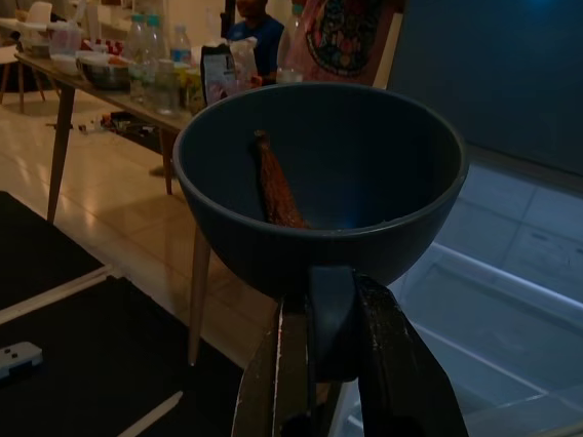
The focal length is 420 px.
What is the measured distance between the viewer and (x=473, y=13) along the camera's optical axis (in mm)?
393

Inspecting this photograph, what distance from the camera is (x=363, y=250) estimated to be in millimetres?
102

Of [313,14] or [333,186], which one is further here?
[313,14]

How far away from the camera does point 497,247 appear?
48.1 cm

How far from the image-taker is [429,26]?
1.379 feet

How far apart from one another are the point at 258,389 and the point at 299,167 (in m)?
0.125

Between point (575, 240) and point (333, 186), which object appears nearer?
point (333, 186)

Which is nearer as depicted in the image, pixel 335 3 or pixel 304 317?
pixel 304 317

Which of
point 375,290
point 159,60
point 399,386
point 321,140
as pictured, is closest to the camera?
point 399,386

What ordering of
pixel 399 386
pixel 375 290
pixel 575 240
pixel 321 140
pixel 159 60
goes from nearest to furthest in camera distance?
pixel 399 386 → pixel 375 290 → pixel 321 140 → pixel 575 240 → pixel 159 60

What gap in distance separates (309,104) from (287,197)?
0.040 meters

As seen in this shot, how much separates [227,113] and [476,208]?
39.2 centimetres

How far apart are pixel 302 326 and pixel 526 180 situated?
1.386 feet

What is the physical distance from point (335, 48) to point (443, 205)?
4.288ft

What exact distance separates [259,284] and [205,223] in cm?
2.4

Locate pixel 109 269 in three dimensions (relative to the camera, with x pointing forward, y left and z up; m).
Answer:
(1.554, 0.682, -0.191)

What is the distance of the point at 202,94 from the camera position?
102.3 centimetres

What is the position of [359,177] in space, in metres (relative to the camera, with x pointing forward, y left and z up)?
(0.184, -0.030, 0.018)

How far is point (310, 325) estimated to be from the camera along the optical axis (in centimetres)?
8.3

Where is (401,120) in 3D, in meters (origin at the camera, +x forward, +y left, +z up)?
(0.162, -0.043, 0.038)

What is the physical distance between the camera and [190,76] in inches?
40.68

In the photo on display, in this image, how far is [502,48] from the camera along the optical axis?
15.27 inches

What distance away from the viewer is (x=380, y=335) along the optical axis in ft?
0.260
